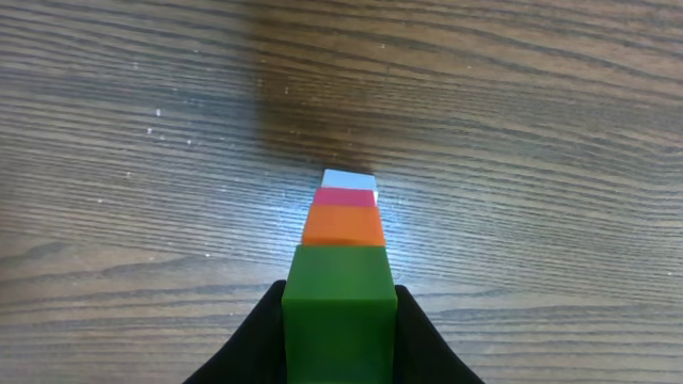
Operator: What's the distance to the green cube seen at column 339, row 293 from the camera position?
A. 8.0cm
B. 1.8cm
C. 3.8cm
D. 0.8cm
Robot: A. 8.0cm
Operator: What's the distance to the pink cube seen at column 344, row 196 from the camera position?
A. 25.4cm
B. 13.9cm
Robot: B. 13.9cm
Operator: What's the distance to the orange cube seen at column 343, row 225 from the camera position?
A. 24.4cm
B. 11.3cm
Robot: B. 11.3cm
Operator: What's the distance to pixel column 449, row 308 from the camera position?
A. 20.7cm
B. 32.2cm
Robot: A. 20.7cm
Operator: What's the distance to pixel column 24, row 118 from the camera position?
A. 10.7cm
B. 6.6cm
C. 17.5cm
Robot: C. 17.5cm
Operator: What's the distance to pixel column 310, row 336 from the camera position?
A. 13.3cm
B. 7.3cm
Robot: B. 7.3cm
